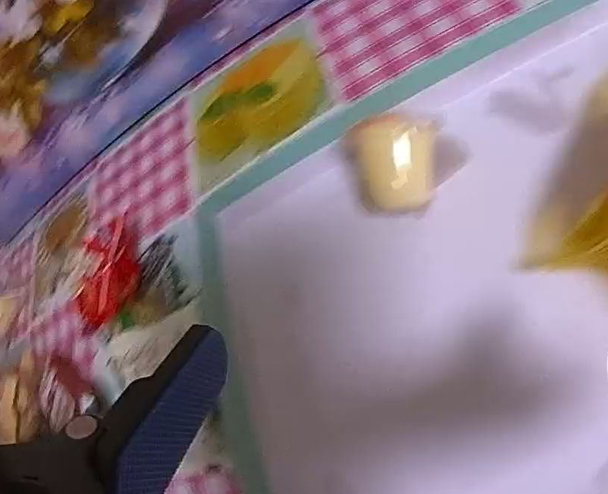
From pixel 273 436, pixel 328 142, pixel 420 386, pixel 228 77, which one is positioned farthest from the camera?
pixel 228 77

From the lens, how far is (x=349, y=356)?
20.6 centimetres

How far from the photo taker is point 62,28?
33.4cm

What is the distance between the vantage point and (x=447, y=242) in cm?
19.9

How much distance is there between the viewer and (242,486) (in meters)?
0.203

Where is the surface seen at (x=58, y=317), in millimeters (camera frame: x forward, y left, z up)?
(369, 223, -67)

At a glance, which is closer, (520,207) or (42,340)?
(520,207)

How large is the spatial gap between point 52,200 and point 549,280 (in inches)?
19.11

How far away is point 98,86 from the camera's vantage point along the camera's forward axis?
37.6cm

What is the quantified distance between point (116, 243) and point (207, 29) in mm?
187

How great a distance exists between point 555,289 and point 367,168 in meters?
0.098

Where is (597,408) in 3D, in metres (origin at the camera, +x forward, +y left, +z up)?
(0.140, -0.105, -0.065)

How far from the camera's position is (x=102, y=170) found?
41.1 centimetres

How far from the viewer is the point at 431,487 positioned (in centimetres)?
16.5

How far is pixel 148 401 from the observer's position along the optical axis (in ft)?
0.277

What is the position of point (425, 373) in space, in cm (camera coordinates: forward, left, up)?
(18.4, -4.9, -5.4)

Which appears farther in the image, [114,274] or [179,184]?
[179,184]

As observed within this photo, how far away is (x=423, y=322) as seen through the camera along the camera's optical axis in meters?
0.192

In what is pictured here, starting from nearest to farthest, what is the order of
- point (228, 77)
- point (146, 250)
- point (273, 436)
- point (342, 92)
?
point (273, 436) → point (342, 92) → point (146, 250) → point (228, 77)

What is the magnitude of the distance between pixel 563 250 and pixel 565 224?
12 millimetres

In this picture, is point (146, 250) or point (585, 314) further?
point (146, 250)

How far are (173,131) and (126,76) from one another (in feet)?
0.248

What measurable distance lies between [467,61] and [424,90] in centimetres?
2.7
